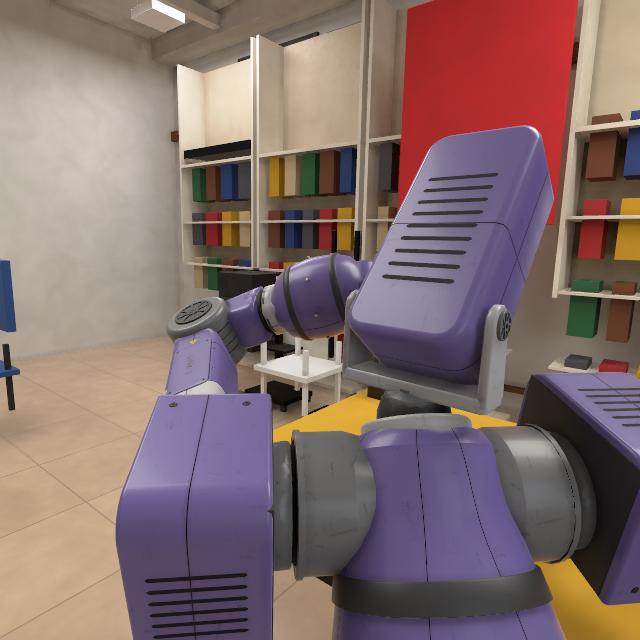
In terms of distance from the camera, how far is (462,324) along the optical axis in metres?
0.361

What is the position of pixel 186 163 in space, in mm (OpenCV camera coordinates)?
(-1526, -1788, 5201)

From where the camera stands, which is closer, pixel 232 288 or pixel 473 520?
pixel 473 520

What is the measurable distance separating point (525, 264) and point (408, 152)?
303.8cm

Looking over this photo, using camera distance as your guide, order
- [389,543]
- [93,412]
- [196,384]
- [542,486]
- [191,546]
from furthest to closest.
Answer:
[93,412] > [196,384] > [542,486] > [389,543] > [191,546]

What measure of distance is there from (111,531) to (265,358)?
4.576 feet

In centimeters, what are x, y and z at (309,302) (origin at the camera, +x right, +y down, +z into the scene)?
(-1.4, -2.3, 59.7)

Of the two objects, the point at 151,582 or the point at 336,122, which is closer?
the point at 151,582

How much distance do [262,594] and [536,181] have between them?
42.7 centimetres

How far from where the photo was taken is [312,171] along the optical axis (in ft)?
13.459

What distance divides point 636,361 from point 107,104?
5.911 metres

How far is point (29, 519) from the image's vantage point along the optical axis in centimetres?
219.0

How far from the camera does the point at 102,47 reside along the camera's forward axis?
5234 millimetres

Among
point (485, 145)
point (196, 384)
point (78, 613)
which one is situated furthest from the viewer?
point (78, 613)

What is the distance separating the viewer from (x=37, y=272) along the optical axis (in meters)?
4.990

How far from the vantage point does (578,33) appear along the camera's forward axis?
10.389ft

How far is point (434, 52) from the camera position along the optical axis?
9.946ft

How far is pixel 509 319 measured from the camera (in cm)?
37.8

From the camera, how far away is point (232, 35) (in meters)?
4.979

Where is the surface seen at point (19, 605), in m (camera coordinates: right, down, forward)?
(-1.109, 1.054, 1.680)

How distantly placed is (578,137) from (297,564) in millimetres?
3266

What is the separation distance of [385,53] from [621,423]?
398.0 centimetres

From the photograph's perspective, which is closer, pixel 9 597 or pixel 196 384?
pixel 196 384
